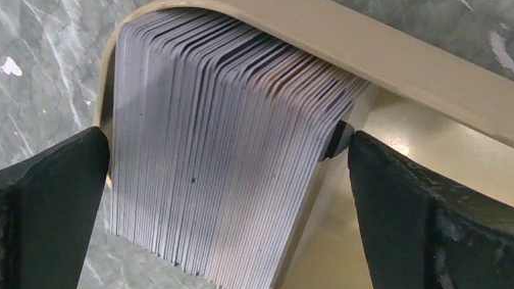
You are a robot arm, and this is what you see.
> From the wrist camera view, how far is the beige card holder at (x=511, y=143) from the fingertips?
8.3cm, roughly.
